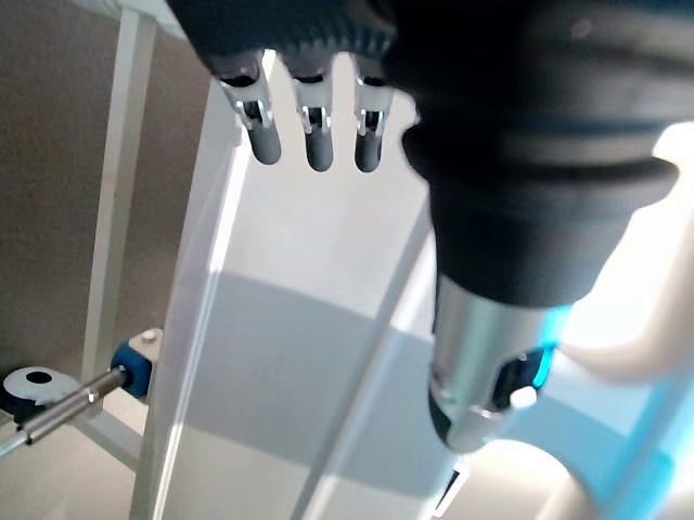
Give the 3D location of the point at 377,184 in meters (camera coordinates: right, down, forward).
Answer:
(0.013, -0.054, 0.194)

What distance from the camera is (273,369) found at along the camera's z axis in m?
0.24

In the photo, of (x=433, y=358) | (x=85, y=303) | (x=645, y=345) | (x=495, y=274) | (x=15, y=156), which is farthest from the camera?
(x=85, y=303)

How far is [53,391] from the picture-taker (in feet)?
1.84

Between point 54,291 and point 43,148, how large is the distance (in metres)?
0.24

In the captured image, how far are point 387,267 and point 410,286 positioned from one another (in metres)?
0.02

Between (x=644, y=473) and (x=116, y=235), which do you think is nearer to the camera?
(x=644, y=473)

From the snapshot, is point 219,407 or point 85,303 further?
point 85,303

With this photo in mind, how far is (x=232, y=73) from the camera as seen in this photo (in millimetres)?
98

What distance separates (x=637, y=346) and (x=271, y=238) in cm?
21.2

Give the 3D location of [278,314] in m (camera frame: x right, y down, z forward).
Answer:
(-0.052, 0.025, 0.229)

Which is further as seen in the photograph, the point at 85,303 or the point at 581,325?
the point at 85,303

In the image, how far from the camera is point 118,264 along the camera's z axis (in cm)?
50.2

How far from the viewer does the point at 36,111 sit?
0.44 m

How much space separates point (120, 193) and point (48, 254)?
20.0cm

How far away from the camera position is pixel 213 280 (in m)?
0.24

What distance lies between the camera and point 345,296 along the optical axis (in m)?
0.21

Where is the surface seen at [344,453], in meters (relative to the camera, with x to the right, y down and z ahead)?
(-0.008, 0.121, 0.233)

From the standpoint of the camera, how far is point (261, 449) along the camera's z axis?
0.838 feet

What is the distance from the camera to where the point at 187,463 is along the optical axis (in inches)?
11.13

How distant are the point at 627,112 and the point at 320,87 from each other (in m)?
0.12

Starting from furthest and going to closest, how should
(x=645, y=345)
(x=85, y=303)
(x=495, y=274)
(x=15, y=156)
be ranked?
(x=85, y=303) → (x=15, y=156) → (x=645, y=345) → (x=495, y=274)

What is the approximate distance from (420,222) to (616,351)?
4.80 inches
